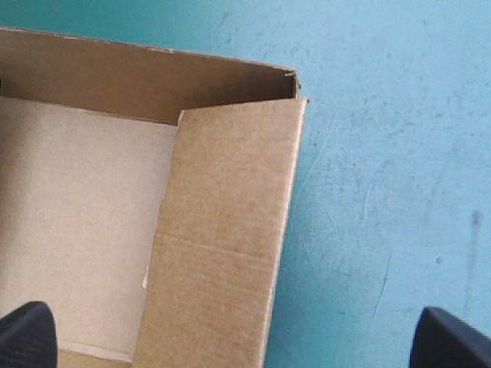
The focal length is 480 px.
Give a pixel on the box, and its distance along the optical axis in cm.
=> (73, 216), 35.8 centimetres
